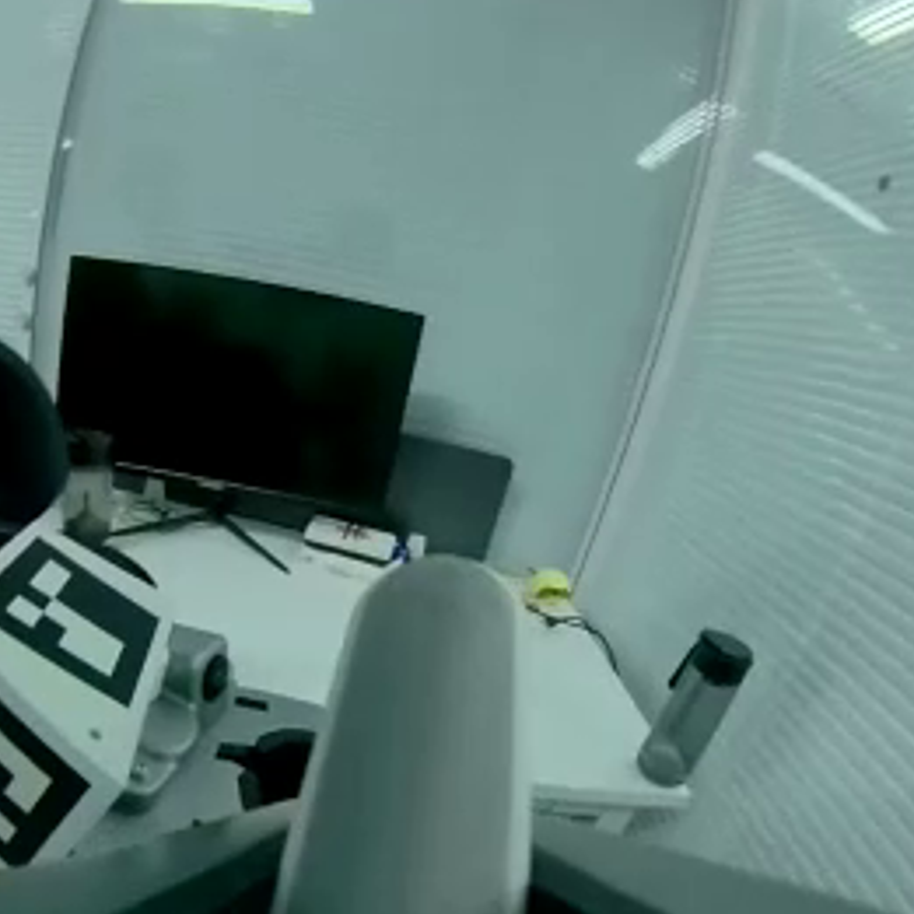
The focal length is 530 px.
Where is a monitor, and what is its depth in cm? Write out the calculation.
Position in the image: (208, 376)
Endpoints: (211, 481), (250, 282)
Apparent size = √((250 − 211)² + (481 − 282)²) = 203 px
Physical size ≈ 32.8 cm
Distance = focal length × physical size ÷ apparent size = 530 × 32.8 ÷ 203 = 85.6 cm
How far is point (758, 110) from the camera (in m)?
0.71
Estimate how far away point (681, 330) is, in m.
0.94
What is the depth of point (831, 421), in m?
0.55
